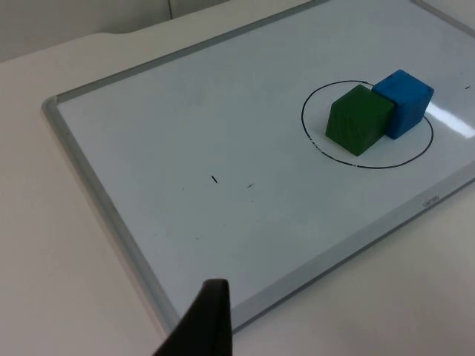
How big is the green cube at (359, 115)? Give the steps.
Real size ≈ 6.6 cm
Endpoints: (342, 146), (373, 92)
Size in the image = √((373 − 342)² + (146 − 92)²) = 62 px
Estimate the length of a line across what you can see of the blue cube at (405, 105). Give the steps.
Real size ≈ 6.5 cm
Endpoints: (386, 78), (417, 122)
Size in the image = √((417 − 386)² + (122 − 78)²) = 54 px
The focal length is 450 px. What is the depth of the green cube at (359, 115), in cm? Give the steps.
Depth = focal length × real size ÷ size in the image = 450 × 6.6 ÷ 62 = 47.9 cm
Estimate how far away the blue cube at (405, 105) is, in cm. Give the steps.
Depth = focal length × real size ÷ size in the image = 450 × 6.5 ÷ 54 = 54.2 cm
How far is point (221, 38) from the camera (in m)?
0.674
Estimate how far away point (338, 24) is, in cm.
69.1
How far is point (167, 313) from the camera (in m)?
0.399
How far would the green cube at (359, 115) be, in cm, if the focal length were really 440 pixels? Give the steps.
Depth = focal length × real size ÷ size in the image = 440 × 6.6 ÷ 62 = 46.8 cm
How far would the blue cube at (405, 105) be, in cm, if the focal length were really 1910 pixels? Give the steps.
Depth = focal length × real size ÷ size in the image = 1910 × 6.5 ÷ 54 = 229.9 cm
